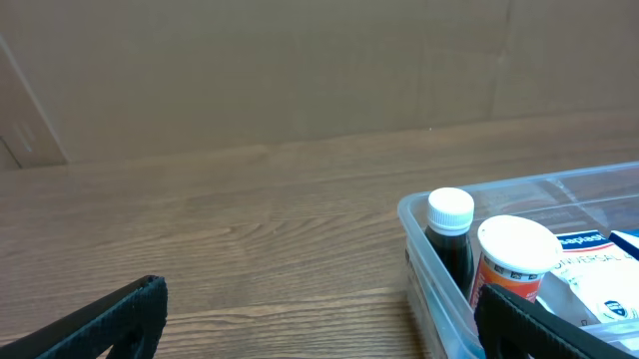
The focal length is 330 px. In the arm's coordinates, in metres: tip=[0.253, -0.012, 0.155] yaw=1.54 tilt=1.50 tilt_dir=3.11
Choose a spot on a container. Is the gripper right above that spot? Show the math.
Container: pixel (582, 199)
Spot straight below the gripper: below the image
Error right in the image ≈ 0.218 m
Error up in the image ≈ 0.162 m
Image right, in the arm's axes = (cos(yaw), sin(yaw)) = (cos(1.54), sin(1.54)) = (0.031, 1.000)
Image up, in the arm's axes = (-sin(yaw), cos(yaw)) = (-1.000, 0.031)
Move = error right × image right + error up × image up = 0.218 × (0.031, 1.000) + 0.162 × (-1.000, 0.031) = (-0.155, 0.223) m
Goal = tip + move = (0.253, -0.012) + (-0.155, 0.223) = (0.098, 0.211) m
Length of the move = √((-0.155)² + 0.223²) = 0.272 m
Lined up (within 0.02 m)? 0.272 ≥ 0.02, so no
